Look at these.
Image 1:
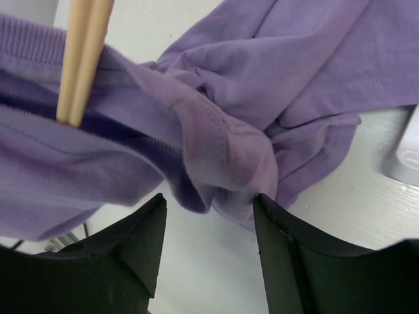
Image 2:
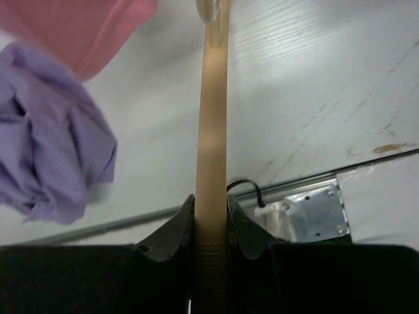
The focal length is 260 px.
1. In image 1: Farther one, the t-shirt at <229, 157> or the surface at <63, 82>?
t-shirt at <229, 157>
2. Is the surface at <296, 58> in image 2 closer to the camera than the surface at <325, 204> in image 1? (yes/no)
No
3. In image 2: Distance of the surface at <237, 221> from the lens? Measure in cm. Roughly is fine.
10
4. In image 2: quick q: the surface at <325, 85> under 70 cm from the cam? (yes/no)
Yes
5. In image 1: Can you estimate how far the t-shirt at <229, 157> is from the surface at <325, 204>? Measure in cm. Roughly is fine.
14
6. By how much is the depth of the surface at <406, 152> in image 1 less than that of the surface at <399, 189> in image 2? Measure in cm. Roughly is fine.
16
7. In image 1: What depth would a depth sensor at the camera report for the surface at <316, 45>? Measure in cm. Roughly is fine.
16
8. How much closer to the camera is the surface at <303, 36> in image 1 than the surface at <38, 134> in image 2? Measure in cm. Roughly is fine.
16
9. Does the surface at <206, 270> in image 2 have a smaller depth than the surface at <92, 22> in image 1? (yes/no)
No
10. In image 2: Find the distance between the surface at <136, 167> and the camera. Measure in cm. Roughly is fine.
39
